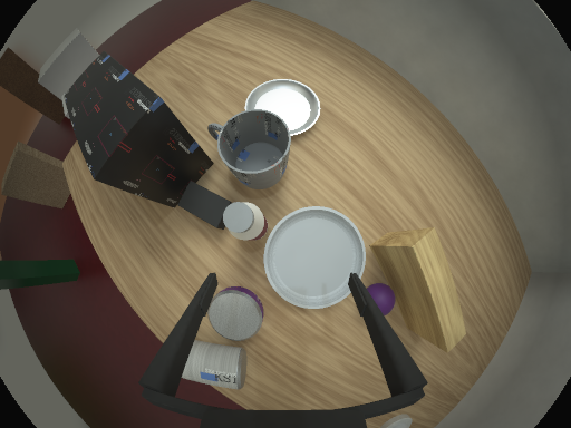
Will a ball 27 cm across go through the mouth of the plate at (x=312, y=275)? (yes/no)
no
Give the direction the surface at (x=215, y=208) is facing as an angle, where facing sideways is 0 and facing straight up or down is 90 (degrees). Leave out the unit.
90
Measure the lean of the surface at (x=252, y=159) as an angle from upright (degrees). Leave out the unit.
90
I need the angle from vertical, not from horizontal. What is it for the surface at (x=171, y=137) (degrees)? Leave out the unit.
0
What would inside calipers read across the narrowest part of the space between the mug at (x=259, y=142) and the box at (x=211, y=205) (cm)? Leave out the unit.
3
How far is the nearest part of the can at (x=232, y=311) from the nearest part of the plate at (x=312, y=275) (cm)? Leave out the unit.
3
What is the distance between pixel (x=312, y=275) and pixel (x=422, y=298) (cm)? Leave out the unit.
17
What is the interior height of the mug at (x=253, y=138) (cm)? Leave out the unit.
9
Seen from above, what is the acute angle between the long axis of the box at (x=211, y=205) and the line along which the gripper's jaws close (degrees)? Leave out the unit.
26
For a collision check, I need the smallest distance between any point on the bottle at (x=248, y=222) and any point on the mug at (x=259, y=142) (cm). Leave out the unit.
3
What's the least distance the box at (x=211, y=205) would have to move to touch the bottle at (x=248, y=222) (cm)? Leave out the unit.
2
